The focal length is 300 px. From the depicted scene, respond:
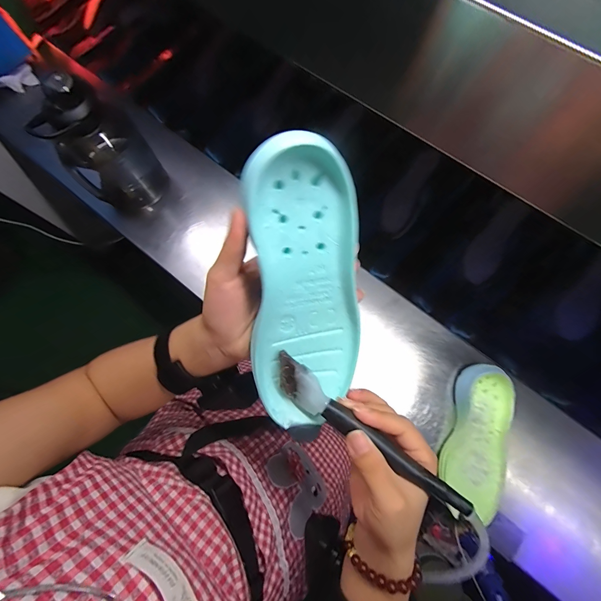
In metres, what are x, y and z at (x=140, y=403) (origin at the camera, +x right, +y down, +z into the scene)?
(-0.164, 0.106, 0.308)

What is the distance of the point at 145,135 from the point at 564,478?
0.964 m

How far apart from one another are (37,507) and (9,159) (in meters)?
1.101

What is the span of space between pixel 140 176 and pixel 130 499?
574mm

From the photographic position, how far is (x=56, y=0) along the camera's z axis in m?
0.862

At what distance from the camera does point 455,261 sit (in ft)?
2.005

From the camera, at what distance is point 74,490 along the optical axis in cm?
21.9

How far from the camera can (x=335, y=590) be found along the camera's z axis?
271mm

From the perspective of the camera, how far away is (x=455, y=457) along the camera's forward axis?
18.28 inches

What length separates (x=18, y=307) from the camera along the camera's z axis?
65.33 inches

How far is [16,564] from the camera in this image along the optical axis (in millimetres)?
163

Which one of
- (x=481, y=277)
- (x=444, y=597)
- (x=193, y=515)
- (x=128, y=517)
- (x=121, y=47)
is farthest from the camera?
(x=121, y=47)

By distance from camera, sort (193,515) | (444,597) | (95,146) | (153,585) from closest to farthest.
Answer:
(153,585) < (193,515) < (444,597) < (95,146)

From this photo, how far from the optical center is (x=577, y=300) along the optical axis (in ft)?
1.887

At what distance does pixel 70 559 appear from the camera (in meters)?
0.180

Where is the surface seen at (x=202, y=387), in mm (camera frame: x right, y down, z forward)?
(-93, 83, 284)

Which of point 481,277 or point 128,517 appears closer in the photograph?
point 128,517

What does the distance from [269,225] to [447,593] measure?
61.0 cm

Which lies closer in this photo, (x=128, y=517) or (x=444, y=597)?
(x=128, y=517)

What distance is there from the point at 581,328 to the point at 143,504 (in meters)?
0.752

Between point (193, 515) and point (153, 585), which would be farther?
point (193, 515)

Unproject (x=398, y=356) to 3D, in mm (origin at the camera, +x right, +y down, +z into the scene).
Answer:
(170, 97, 522)

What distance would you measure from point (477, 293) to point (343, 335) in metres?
0.475
